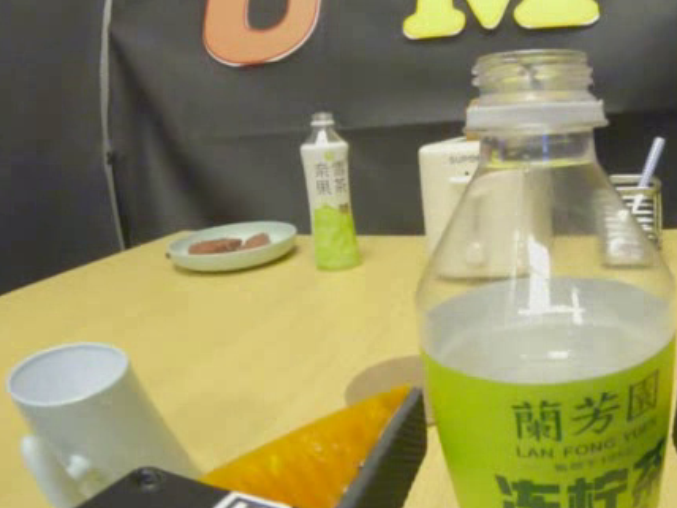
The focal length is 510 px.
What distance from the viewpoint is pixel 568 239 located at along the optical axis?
111 millimetres

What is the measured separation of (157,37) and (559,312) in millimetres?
1191

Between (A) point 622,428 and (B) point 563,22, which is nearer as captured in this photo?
(A) point 622,428

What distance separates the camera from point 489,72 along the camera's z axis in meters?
0.12

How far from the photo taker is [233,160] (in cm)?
101.0

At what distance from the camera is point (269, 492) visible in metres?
0.11

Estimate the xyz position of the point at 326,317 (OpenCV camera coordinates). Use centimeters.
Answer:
(-1.5, 7.1, 50.8)

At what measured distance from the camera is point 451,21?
0.78 m

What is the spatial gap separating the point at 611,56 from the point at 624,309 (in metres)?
0.76

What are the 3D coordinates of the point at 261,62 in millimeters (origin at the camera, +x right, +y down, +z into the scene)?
(-180, -412, 947)

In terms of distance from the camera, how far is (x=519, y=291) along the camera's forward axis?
0.368 feet

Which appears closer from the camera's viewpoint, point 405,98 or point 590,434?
point 590,434

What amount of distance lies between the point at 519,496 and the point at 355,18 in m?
0.93

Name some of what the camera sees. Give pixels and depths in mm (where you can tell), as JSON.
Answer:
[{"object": "white cup", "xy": [86, 420]}, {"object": "white container", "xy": [443, 195]}, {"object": "round coaster", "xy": [380, 382]}, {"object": "small plate", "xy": [231, 246]}, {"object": "bottle", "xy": [546, 399], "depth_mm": 105}]

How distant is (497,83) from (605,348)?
81 mm

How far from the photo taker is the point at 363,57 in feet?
2.83

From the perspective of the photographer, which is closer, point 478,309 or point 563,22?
point 478,309

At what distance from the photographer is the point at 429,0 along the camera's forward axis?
79.1cm
